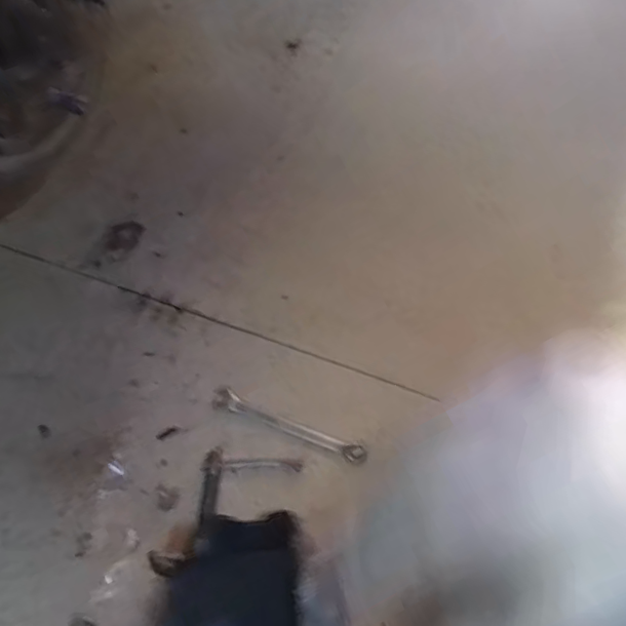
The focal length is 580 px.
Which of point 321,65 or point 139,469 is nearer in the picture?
point 139,469

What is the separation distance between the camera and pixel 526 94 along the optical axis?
82.7cm

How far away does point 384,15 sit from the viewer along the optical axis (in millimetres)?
905

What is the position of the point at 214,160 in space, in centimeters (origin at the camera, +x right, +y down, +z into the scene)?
(-13.9, -21.6, 81.9)

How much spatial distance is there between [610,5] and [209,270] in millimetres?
731

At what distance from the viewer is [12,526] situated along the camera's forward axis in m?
0.635

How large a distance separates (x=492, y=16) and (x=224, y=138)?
0.458 meters

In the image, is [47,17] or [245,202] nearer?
[47,17]

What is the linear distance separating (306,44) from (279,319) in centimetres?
46.1

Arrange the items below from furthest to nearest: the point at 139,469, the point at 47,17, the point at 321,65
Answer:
the point at 321,65, the point at 139,469, the point at 47,17

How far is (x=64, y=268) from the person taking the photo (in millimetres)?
757

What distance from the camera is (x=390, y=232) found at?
0.771 m

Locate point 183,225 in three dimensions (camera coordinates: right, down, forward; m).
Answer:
(-0.175, -0.118, 0.777)

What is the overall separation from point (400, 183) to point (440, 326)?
21.8 cm

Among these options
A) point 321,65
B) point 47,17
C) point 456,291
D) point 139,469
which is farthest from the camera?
point 321,65

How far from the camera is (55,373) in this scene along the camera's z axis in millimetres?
694

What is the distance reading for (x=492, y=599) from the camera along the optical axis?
0.159 meters

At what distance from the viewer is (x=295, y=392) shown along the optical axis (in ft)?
2.215

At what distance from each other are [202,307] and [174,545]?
0.908 ft

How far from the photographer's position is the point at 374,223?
2.545 ft

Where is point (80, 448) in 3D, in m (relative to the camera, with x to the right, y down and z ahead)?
(-0.265, 0.155, 0.659)

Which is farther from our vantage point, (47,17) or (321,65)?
(321,65)

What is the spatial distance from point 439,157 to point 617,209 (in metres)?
0.240
